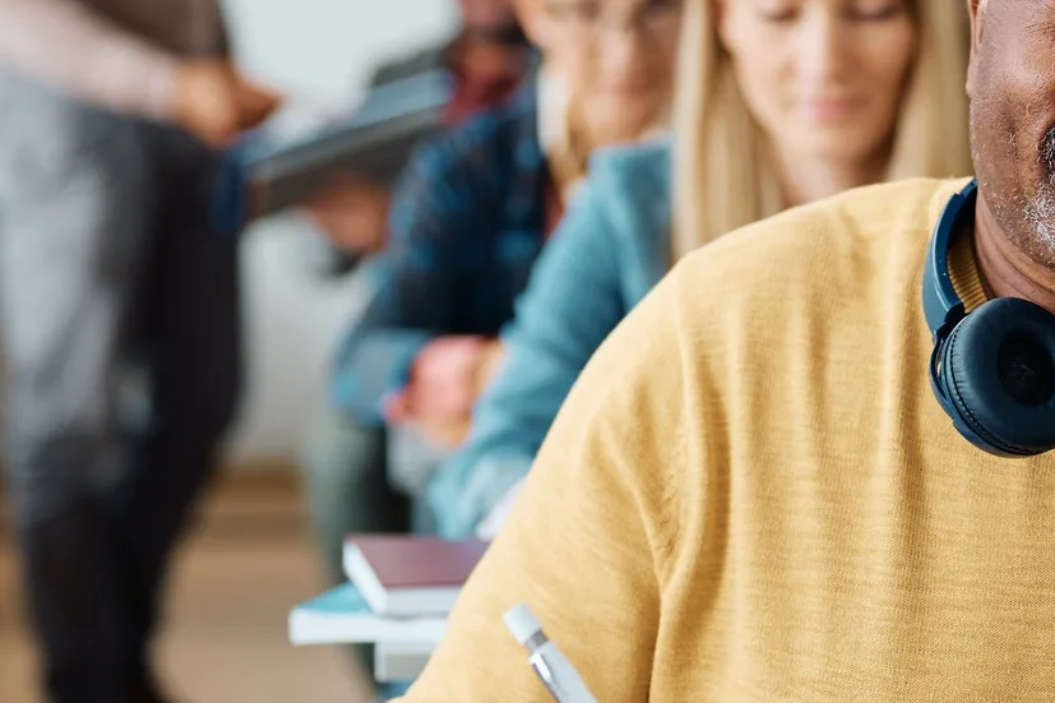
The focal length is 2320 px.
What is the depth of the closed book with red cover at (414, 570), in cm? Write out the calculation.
Endpoints: (342, 554), (482, 556)
Real size ≈ 9.6 cm
Size in the image = √((482 - 342)² + (556 - 554)²) = 140 px
Depth = focal length × real size / size in the image = 2320 × 9.6 / 140 = 159.1 cm
